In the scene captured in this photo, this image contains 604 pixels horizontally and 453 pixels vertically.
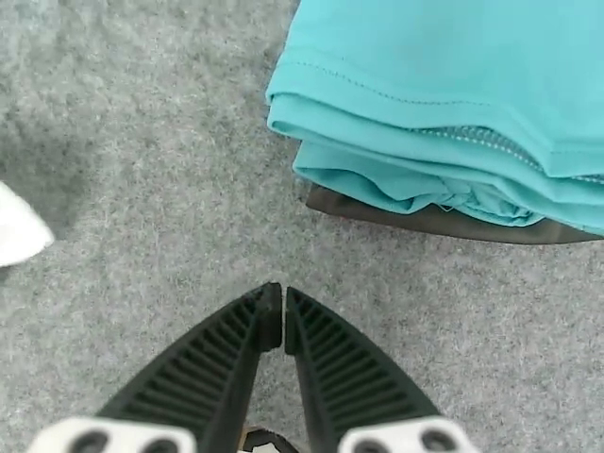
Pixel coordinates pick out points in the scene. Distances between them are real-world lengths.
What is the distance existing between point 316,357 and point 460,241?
0.141 metres

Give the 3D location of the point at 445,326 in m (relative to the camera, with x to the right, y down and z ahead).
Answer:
(0.069, 0.051, 0.219)

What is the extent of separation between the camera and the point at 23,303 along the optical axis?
0.200 meters

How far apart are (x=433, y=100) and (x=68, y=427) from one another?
0.142m

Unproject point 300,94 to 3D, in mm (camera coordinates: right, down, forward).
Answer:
(-4, -47, 150)

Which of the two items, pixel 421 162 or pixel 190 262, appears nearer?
pixel 421 162

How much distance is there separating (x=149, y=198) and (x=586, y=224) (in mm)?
184

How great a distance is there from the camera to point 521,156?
0.495 feet

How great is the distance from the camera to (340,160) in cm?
16.6

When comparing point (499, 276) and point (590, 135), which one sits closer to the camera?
point (590, 135)

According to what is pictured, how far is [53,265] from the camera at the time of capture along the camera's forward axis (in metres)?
0.201

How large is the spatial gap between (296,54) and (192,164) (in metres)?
0.079

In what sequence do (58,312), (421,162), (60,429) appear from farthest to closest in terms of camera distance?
(58,312) > (421,162) > (60,429)

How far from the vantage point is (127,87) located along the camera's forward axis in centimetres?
20.0

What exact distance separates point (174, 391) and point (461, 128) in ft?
0.401

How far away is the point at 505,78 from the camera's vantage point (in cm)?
15.7

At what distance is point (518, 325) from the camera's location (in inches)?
8.79

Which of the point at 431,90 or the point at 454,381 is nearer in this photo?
the point at 431,90

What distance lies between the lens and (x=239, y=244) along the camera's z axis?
20.8 centimetres

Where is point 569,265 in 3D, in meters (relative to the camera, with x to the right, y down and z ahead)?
(0.136, 0.020, 0.225)

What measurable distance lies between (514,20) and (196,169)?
14.7 centimetres

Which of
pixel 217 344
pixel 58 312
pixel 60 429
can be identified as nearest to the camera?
pixel 60 429

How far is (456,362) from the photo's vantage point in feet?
0.724
